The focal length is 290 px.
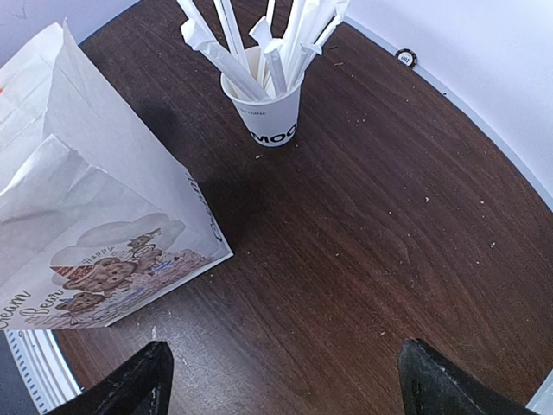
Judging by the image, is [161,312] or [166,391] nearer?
[166,391]

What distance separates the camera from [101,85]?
0.165 metres

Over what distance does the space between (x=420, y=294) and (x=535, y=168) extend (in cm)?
29.1

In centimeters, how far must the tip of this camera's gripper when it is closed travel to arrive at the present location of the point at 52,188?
11.8

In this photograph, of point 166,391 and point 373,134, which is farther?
point 373,134

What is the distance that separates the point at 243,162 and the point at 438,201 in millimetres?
259

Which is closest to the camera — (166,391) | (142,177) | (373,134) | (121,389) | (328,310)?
(121,389)

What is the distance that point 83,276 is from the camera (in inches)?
7.04

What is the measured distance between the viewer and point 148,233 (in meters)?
0.186

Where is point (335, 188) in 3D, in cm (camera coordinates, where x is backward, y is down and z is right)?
(-35.5, -2.0, 6.7)

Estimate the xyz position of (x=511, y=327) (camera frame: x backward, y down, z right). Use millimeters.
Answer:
(-275, 158, 300)

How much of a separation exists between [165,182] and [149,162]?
0.071 feet

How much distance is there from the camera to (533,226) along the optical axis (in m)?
0.311

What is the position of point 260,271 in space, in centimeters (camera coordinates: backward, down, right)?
(-33.2, 7.5, -2.3)

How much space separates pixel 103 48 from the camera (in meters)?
0.506

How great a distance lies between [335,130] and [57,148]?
1.119ft

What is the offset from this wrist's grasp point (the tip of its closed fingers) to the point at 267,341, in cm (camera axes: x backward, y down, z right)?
(-21.4, 9.8, -1.7)

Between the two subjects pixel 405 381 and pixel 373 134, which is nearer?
pixel 405 381

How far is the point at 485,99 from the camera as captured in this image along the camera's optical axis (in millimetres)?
358

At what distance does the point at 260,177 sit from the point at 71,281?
25.1 centimetres

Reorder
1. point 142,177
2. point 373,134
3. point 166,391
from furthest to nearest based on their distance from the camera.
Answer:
point 373,134
point 142,177
point 166,391

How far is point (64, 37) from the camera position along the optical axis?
4.47 inches

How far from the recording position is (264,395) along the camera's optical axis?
28.5 centimetres

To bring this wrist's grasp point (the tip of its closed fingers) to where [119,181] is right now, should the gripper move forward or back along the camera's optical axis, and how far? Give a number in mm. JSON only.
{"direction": "forward", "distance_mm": 38}

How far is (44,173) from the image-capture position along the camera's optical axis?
0.300 ft

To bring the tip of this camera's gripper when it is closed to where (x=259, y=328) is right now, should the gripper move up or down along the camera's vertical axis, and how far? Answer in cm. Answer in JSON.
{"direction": "down", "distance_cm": 8.5}

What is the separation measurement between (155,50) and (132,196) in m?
0.468
